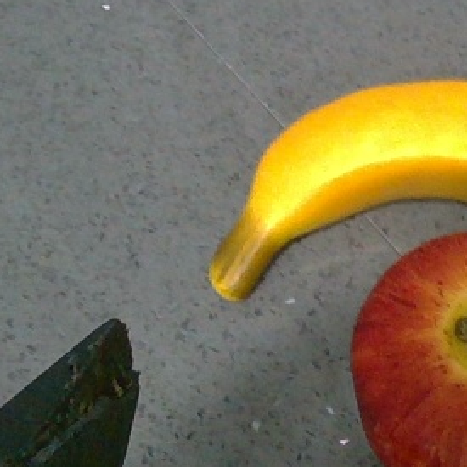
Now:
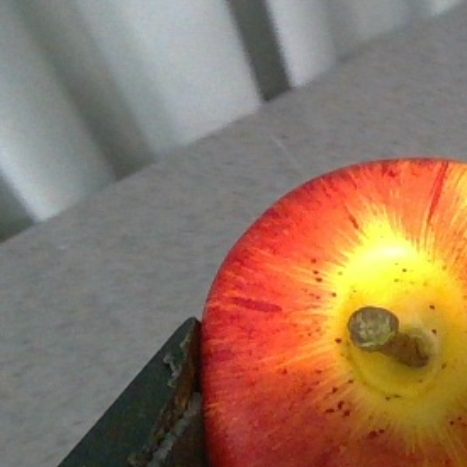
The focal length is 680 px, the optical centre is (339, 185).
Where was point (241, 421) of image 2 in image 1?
moved
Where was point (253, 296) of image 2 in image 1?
moved
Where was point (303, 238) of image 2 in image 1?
moved
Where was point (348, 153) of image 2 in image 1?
out of view
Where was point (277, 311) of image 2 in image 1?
moved
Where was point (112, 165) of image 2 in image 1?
out of view
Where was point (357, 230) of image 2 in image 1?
moved
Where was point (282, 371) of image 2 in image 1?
moved
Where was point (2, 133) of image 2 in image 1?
out of view
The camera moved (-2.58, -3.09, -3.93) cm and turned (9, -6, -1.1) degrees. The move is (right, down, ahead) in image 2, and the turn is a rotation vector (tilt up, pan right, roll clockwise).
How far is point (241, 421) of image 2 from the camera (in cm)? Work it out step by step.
Same point in image 1: it moved, so can't triangulate
Depth: about 8.2 cm
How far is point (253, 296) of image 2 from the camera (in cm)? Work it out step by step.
Same point in image 1: it moved, so can't triangulate
Depth: about 9.1 cm
